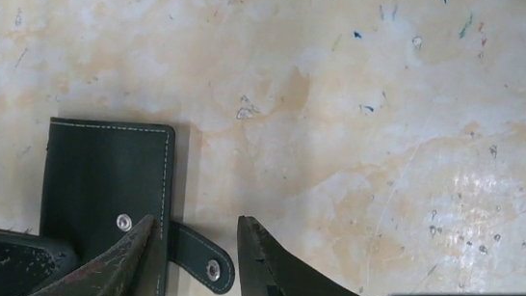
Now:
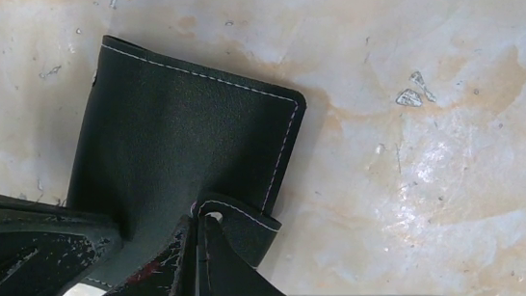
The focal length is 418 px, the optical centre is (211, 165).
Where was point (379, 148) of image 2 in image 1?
[235, 152]
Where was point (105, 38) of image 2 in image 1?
[51, 118]
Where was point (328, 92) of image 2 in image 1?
[194, 122]
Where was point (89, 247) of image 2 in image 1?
[49, 259]
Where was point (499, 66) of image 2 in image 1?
[290, 80]
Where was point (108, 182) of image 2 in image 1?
[65, 218]
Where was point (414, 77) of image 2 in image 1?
[243, 99]
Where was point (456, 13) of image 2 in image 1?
[255, 55]
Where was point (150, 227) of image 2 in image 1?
[96, 244]
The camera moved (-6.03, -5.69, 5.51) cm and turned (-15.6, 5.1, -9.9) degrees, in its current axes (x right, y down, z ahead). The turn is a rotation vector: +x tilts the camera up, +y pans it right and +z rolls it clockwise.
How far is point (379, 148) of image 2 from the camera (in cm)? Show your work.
Same point in image 1: (235, 152)
Lens distortion: small
Without the rotation = (235, 152) rotated by (15.6, -5.1, 9.9) degrees = (210, 36)
Shift in x = 210 - 379 = -169 px
Pixels from centre = 210 - 211 = -1 px
Depth = (focal length * move right - pixels from centre * move ahead) / shift = (418 * (-6.03) - (-1) * 5.51) / (-169) = (-2520.54 - (-5.51)) / (-169) = -2515.03 / (-169) = 14.9 cm
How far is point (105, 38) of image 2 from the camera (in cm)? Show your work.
Same point in image 1: (51, 118)
Lens distortion: small
Without the rotation = (51, 118) rotated by (15.6, -5.1, 9.9) degrees = (14, -43)
Shift in x = 14 - 105 = -91 px
Pixels from centre = 14 - 211 = -197 px
Depth = (focal length * move right - pixels from centre * move ahead) / shift = (418 * (-6.03) - (-197) * 5.51) / (-91) = (-2520.54 - (-1085.47)) / (-91) = -1435.07 / (-91) = 15.8 cm
